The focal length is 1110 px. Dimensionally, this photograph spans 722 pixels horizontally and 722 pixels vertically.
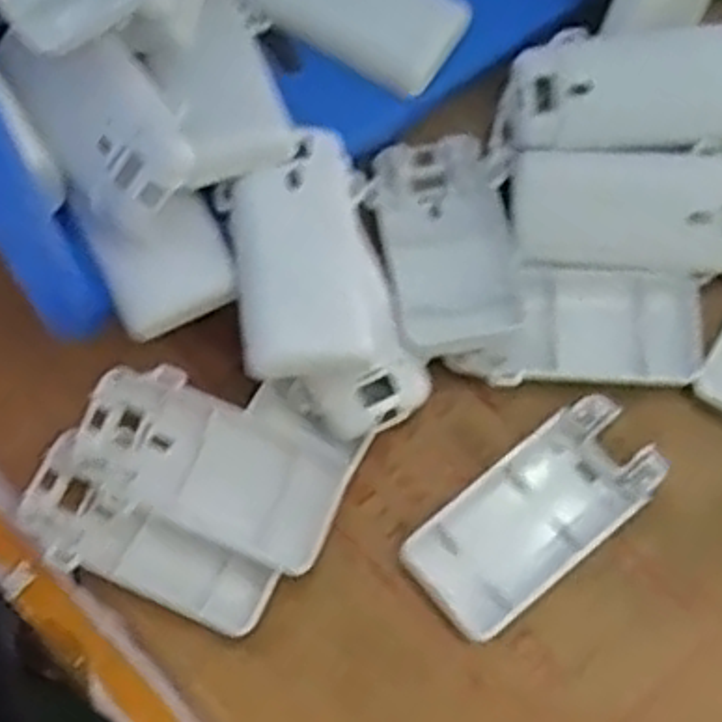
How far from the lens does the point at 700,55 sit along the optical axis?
0.422m

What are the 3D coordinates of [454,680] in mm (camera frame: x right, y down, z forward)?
(33, 114, 396)

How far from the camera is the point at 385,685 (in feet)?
1.295

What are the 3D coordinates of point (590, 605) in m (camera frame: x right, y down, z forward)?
(0.083, 0.089, 0.402)

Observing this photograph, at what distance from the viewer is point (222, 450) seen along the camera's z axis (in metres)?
0.397

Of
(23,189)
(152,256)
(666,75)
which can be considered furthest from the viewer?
(666,75)

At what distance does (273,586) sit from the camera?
1.304ft

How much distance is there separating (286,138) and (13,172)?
0.123 metres

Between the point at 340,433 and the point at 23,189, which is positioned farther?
the point at 340,433

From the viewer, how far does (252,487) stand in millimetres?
395

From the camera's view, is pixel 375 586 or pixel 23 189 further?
pixel 375 586

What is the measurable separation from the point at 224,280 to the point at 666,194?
0.557 feet

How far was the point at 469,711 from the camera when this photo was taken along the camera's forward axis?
1.290 feet

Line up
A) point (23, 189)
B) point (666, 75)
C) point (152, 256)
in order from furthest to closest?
point (666, 75) → point (152, 256) → point (23, 189)

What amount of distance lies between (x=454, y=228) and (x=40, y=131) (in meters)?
0.160

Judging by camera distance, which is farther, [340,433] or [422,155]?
[422,155]

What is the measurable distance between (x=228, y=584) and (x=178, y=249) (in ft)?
0.395

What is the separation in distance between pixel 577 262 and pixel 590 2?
10.2 cm

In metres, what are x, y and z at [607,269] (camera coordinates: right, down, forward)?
(0.095, -0.035, 0.433)

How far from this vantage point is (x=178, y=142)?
0.373 metres

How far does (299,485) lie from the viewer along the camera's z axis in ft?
1.302

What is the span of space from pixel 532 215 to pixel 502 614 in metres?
0.151

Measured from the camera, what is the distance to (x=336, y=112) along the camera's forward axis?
1.413 ft
